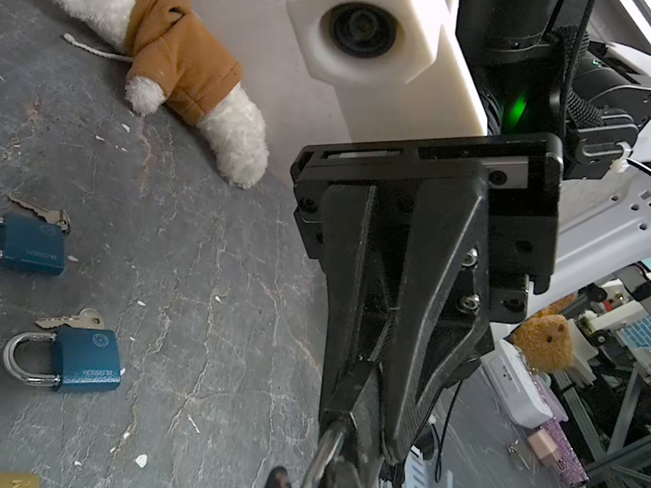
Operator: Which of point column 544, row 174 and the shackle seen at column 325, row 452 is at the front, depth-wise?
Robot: The nearer one is the shackle seen at column 325, row 452.
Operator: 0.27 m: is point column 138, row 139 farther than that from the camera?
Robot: Yep.
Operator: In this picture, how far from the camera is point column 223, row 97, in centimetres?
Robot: About 53.7 cm.
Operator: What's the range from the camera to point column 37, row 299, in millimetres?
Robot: Depth: 276 mm.
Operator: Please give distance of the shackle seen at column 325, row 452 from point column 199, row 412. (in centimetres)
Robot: 24.6 cm or so.
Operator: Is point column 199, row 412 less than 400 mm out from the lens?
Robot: Yep.
